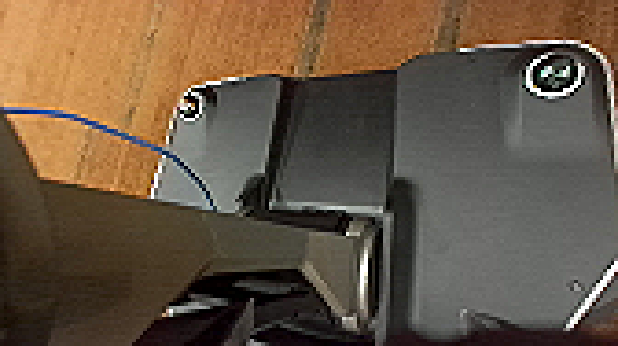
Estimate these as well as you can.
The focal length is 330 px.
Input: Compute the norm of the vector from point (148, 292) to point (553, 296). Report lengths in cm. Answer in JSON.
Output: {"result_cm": 37}
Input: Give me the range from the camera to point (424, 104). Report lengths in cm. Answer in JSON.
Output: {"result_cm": 43}
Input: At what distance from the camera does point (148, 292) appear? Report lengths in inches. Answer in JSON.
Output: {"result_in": 5}
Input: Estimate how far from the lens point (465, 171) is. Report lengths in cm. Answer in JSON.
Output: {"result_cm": 39}
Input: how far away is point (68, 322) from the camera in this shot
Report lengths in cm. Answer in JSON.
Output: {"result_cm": 11}
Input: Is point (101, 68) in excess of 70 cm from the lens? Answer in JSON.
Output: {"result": true}
